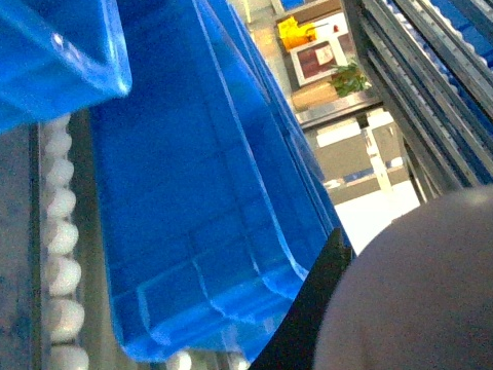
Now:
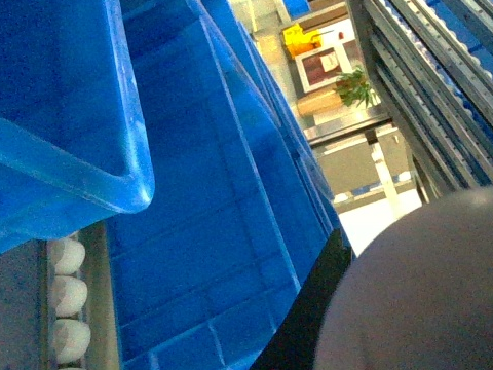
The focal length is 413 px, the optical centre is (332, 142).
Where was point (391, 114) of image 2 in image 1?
[382, 98]
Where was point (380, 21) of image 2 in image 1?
[369, 3]
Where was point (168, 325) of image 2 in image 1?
[155, 264]
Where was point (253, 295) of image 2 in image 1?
[235, 235]
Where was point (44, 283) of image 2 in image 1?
[37, 222]
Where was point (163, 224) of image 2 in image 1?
[151, 175]
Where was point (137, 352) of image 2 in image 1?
[125, 288]
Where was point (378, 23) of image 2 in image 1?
[367, 5]
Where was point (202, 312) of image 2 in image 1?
[187, 252]
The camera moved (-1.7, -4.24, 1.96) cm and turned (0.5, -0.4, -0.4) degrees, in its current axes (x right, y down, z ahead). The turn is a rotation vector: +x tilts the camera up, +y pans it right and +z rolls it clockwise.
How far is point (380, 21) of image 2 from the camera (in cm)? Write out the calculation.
Same point in image 1: (369, 3)
Lens distortion: small
Corrected for the turn = (369, 3) rotated by (-0.5, 0.4, 0.4) degrees = (373, 7)
Parallax in y = 7 - 21 = -14 px
Pixels from centre = 7 - 142 = -135 px
Depth = (focal length × move down - pixels from centre × move ahead) / parallax = (413 × (-4.24) - (-135) × 1.96) / (-14) = (-1751.12 - (-264.6)) / (-14) = -1486.52 / (-14) = 106.2 cm
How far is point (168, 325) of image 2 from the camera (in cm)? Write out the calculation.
Same point in image 1: (155, 264)
Lens distortion: small
Corrected for the turn = (155, 264) rotated by (-0.5, 0.4, 0.4) degrees = (157, 266)
Parallax in y = 266 - 325 = -59 px
Pixels from centre = 266 - 142 = 124 px
Depth = (focal length × move down - pixels from centre × move ahead) / parallax = (413 × (-4.24) - 124 × 1.96) / (-59) = (-1751.12 - 243.04) / (-59) = -1994.16 / (-59) = 33.8 cm
